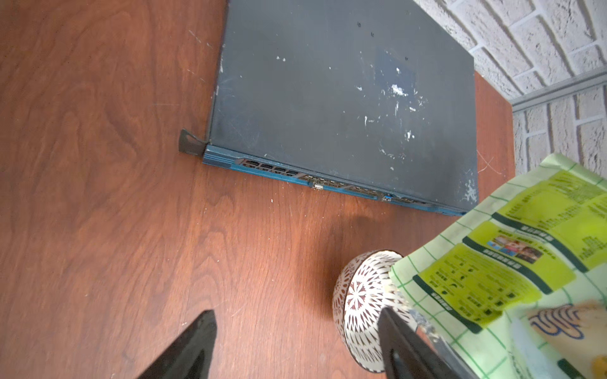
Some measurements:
* **depth reading for point [389, 149]:** 10.6 inches.
* **camera distance the breakfast bowl seen at [358, 295] minus the green-checked pouch seen at [493, 262]:** 2.6 inches.
* **point [424, 107] depth (from camera):** 12.4 inches.
